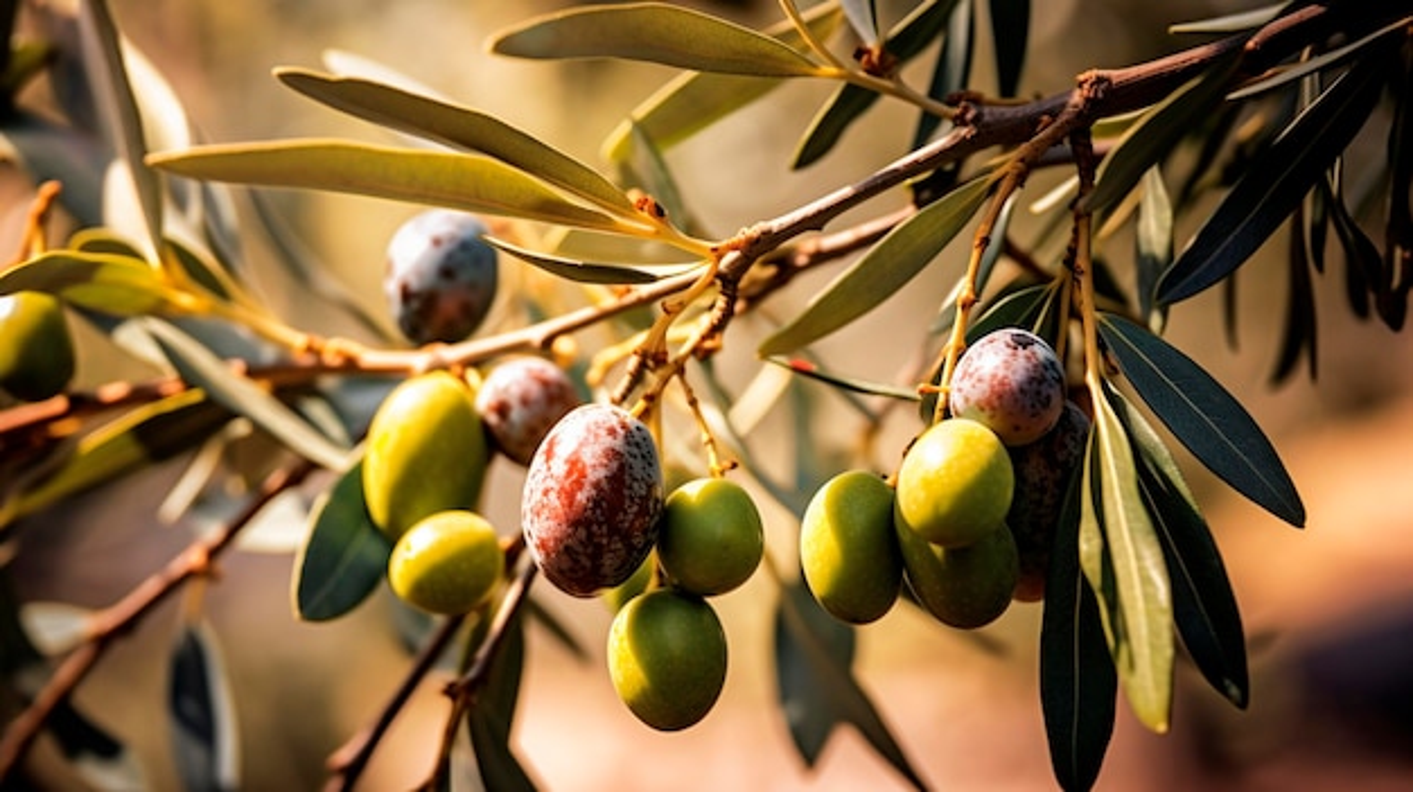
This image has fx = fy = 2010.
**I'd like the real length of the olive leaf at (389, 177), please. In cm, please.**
5.8

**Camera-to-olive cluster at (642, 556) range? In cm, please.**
23.1

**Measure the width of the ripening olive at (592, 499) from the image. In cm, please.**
1.6

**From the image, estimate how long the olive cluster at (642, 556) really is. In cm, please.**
3.8

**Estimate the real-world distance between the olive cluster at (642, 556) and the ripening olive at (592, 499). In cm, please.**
1.0

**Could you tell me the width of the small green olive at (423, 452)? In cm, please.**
1.7

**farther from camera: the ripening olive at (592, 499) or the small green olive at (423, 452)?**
small green olive

